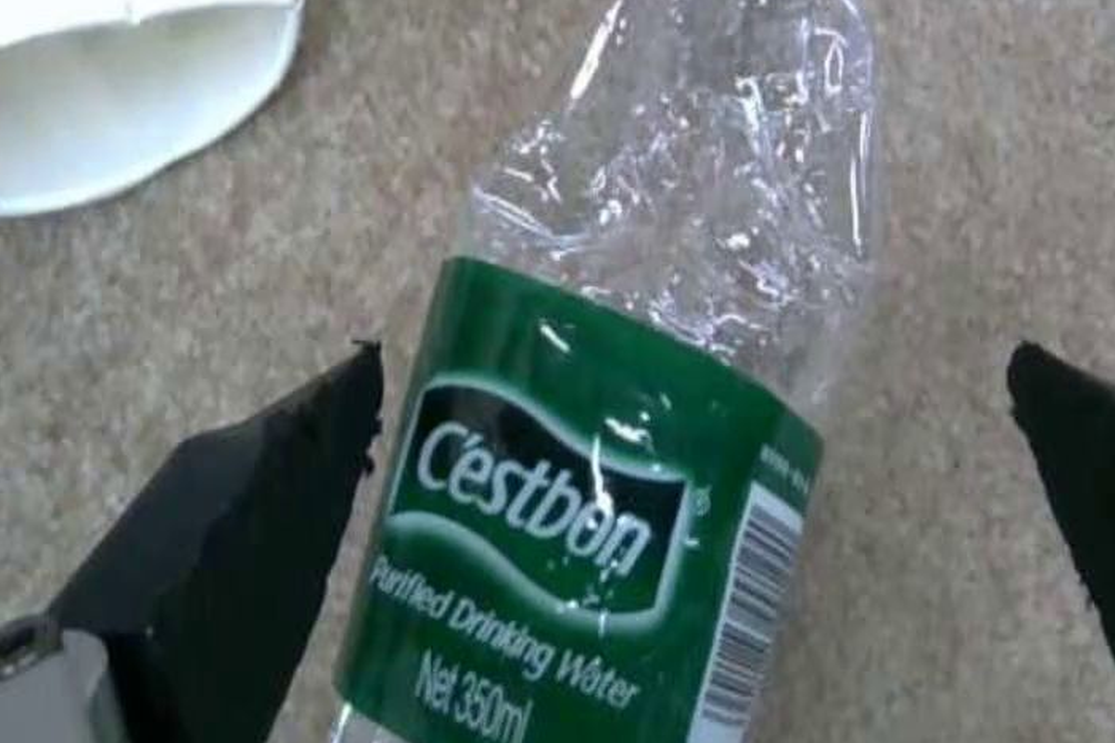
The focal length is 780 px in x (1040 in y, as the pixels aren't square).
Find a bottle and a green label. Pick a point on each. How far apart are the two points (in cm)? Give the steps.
Bottle: at (565, 408), depth ≈ 11.7 cm
Green label: at (565, 622), depth ≈ 11.5 cm
Gap across the image ≈ 2.4 cm
Depth gap = 11.7 - 11.5 = 0.2 cm
Total distance = √(gap across the image² + depth gap²) = √(2.4² + 0.2²) = 2.4 cm
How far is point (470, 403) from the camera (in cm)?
12.0
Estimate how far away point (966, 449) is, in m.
0.157
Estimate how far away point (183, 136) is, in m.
0.174
